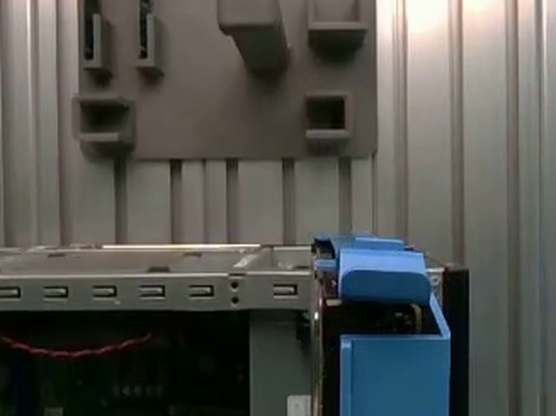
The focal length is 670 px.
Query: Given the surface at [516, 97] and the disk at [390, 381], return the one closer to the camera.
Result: the disk at [390, 381]
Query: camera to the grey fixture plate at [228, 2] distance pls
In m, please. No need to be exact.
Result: 0.33 m
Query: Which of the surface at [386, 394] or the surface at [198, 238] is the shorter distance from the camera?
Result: the surface at [386, 394]
